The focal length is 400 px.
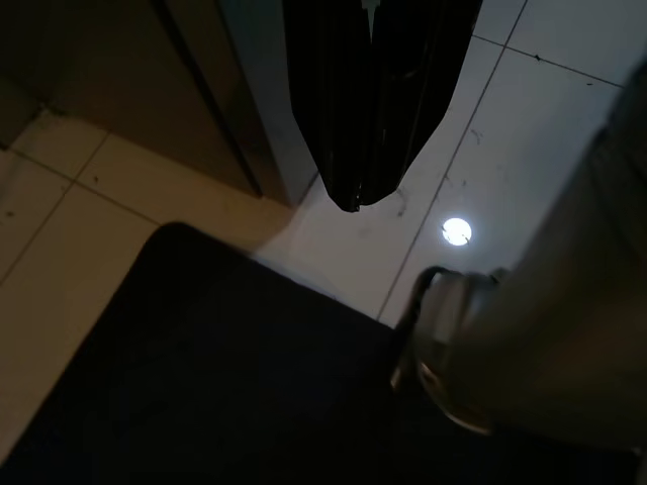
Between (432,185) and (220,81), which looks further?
(432,185)

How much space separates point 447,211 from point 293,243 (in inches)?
10.91

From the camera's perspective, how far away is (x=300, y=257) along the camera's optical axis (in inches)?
27.20

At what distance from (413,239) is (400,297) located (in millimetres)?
105

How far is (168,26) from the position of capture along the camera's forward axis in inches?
13.26

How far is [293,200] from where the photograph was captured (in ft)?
2.287

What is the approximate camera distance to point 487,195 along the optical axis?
2.350 feet

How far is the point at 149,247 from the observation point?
71.1 cm

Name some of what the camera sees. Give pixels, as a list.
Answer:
- white tiled floor (567, 140)
- black floor mat (203, 384)

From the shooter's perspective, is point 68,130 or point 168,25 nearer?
point 168,25

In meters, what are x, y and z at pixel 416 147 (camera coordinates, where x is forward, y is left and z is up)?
(0.085, -0.020, 0.022)

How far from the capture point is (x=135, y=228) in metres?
0.732

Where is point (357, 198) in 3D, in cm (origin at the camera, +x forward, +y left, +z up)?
(10.2, -0.9, 1.3)

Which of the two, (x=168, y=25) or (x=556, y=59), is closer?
(x=168, y=25)

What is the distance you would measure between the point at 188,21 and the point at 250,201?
42.2cm

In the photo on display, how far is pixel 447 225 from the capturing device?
70.0 centimetres

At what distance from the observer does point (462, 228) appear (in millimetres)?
697

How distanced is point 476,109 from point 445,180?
170mm
